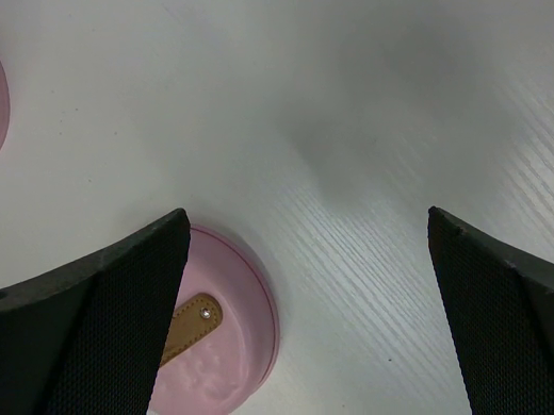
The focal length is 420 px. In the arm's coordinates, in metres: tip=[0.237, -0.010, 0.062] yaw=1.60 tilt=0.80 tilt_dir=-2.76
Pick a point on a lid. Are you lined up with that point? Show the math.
Lid: at (212, 330)
Where the gripper would land if lowered vertically: (344, 190)
Offset right in the image ≈ -0.060 m
Offset up in the image ≈ -0.069 m
Image right, in the arm's axes = (cos(yaw), sin(yaw)) = (cos(1.60), sin(1.60)) = (-0.029, 1.000)
Image up, in the arm's axes = (-sin(yaw), cos(yaw)) = (-1.000, -0.029)
Move = offset right * image right + offset up * image up = -0.060 * (-0.029, 1.000) + (-0.069) * (-1.000, -0.029) = (0.071, -0.058) m
Target = tip + move = (0.237, -0.010) + (0.071, -0.058) = (0.308, -0.068) m
Distance to move = sqrt(0.071^2 + (-0.058)^2) = 0.092 m
Lined up (within 0.02 m)? 0.092 >= 0.02, so no
